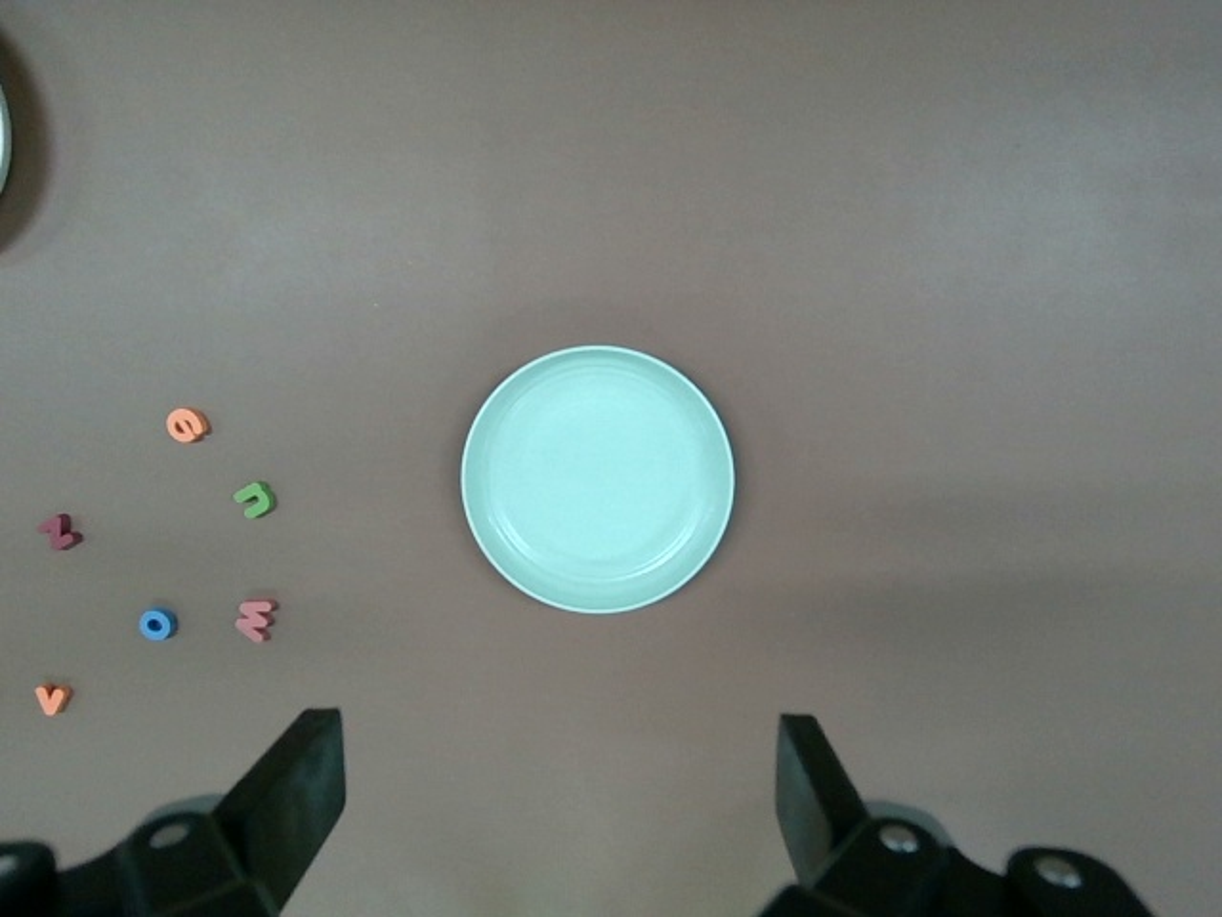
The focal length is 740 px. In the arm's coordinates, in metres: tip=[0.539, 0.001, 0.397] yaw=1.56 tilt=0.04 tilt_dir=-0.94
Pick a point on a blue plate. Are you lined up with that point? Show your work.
Blue plate: pixel (596, 457)
Where the gripper would land: (614, 466)
Offset right in the picture ~ -0.013 m
Offset up in the picture ~ 0.007 m
Picture right, in the arm's axes = (cos(yaw), sin(yaw)) = (cos(1.56), sin(1.56)) = (0.011, 1.000)
Picture up, in the arm's axes = (-sin(yaw), cos(yaw)) = (-1.000, 0.011)
Move = offset right * picture right + offset up * picture up = -0.013 * (0.011, 1.000) + 0.007 * (-1.000, 0.011) = (-0.007, -0.013) m
Goal = tip + move = (0.539, 0.001) + (-0.007, -0.013) = (0.532, -0.012) m
Distance to move = sqrt((-0.007)**2 + (-0.013)**2) = 0.015 m
Lined up (within 0.02 m)? 0.015 < 0.02, so yes
